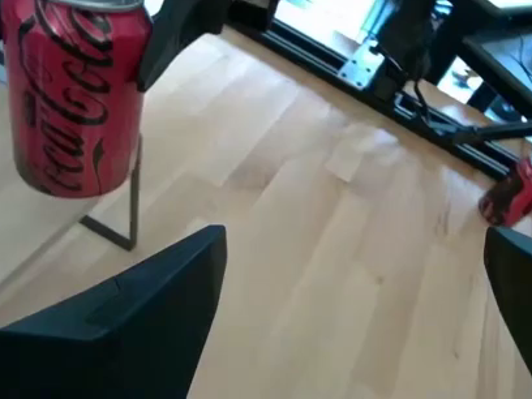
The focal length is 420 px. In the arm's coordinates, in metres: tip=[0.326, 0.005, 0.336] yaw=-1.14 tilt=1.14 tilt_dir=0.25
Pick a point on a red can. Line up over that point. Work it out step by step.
Red can: pixel (74, 20)
Where the gripper would land: below the picture
Gap right in the picture ≈ -0.107 m
Gap up in the picture ≈ 0.109 m
Picture right, in the arm's axes = (cos(yaw), sin(yaw)) = (cos(-1.14), sin(-1.14)) = (0.418, -0.909)
Picture up, in the arm's axes = (-sin(yaw), cos(yaw)) = (0.909, 0.418)
Move = gap right * picture right + gap up * picture up = -0.107 * (0.418, -0.909) + 0.109 * (0.909, 0.418) = (0.054, 0.143) m
New position = tip + move = (0.326, 0.005) + (0.054, 0.143) = (0.380, 0.148) m
Length of the move = sqrt(0.054^2 + 0.143^2) = 0.153 m
Lined up to begin with (within 0.02 m)? 0.153 >= 0.02, so no
